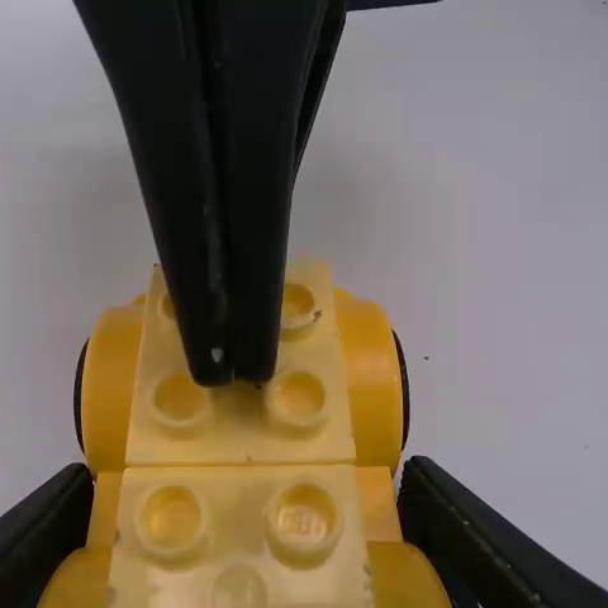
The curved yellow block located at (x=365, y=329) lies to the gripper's right.
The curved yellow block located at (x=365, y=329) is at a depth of 3.3 inches.
